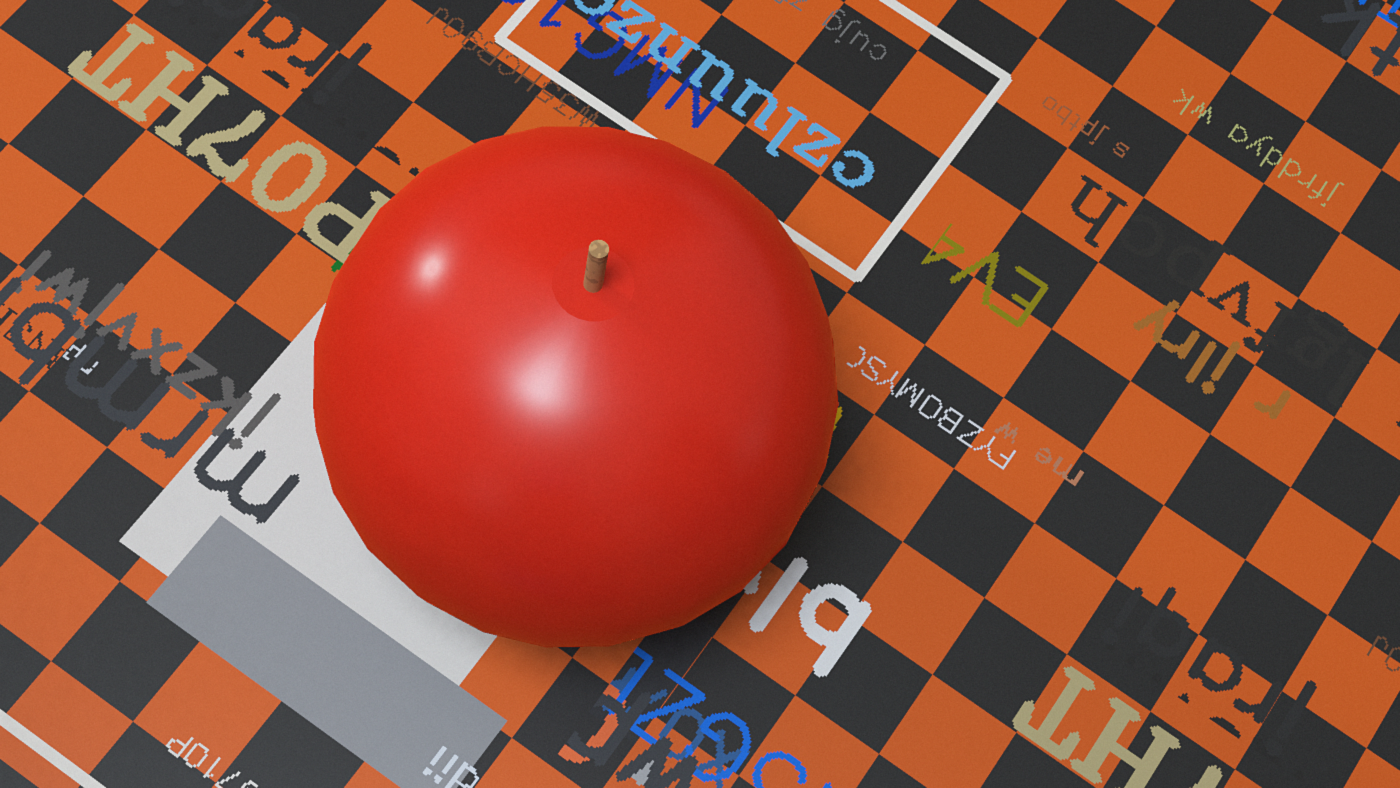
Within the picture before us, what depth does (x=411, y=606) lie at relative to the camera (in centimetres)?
34.7

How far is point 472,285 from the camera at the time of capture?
0.296 m

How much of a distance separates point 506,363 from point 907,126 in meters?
0.120

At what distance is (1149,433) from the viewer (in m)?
0.372

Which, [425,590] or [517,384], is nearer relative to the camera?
[517,384]

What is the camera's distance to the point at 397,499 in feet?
0.990

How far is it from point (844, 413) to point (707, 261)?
72 mm

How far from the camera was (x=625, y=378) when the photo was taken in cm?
29.3

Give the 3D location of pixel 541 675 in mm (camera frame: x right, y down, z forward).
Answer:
(-24, 42, 345)

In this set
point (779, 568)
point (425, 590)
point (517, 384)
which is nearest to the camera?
point (517, 384)

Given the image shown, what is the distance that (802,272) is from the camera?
317 millimetres

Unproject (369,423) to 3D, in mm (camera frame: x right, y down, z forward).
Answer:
(-43, 4, 301)

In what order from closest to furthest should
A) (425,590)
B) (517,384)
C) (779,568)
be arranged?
(517,384)
(425,590)
(779,568)

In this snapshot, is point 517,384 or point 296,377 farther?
point 296,377

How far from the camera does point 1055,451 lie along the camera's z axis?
0.368 metres

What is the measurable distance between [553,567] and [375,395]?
3.2cm

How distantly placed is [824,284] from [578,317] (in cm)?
8.9

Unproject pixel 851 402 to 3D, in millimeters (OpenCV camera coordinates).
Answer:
(24, 1, 368)

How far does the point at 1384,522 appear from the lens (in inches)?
14.58

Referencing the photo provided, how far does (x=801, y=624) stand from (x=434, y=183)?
0.300 ft

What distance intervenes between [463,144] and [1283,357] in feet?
0.454

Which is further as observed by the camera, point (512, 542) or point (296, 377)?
point (296, 377)

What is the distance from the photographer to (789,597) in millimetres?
354
